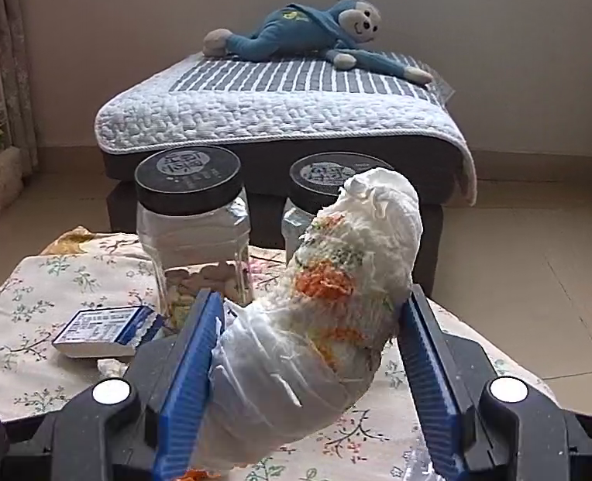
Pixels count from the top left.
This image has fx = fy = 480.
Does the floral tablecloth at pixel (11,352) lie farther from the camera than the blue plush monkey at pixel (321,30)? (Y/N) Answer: N
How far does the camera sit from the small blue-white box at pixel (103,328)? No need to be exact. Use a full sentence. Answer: The small blue-white box at pixel (103,328) lies at roughly 41 cm from the camera.
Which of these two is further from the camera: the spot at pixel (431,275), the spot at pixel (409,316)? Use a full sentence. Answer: Of the two, the spot at pixel (431,275) and the spot at pixel (409,316), the farther is the spot at pixel (431,275).
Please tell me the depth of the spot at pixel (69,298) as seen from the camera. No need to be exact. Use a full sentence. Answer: The camera sees the spot at pixel (69,298) at a depth of 48 cm.
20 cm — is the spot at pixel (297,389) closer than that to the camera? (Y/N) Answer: Y
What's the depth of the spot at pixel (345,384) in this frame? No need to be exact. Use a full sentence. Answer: The z-distance from the camera to the spot at pixel (345,384) is 11 cm.
